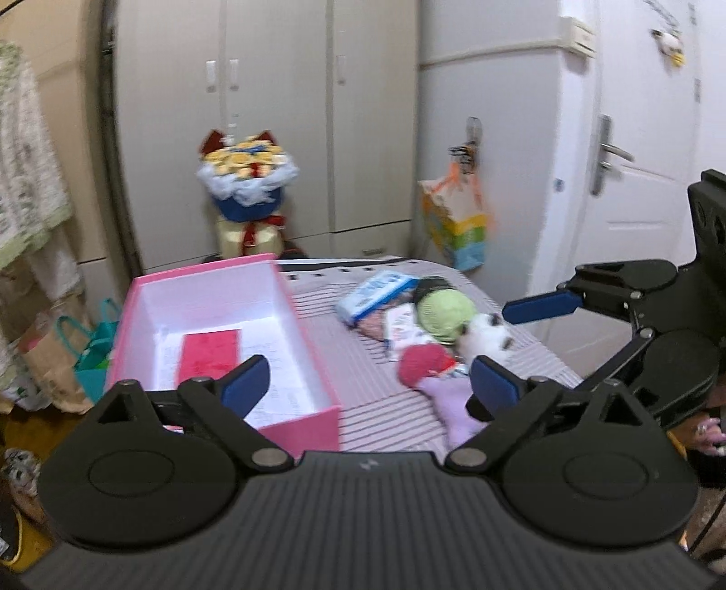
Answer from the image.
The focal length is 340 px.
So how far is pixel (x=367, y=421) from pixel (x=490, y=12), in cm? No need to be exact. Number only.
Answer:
106
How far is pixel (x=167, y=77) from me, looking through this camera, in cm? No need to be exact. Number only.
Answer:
76
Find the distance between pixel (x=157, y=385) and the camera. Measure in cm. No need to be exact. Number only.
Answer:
37
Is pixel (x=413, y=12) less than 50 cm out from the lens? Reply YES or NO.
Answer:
NO
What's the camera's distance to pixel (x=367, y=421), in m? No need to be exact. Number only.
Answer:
0.36
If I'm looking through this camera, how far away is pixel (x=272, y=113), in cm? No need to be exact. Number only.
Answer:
97
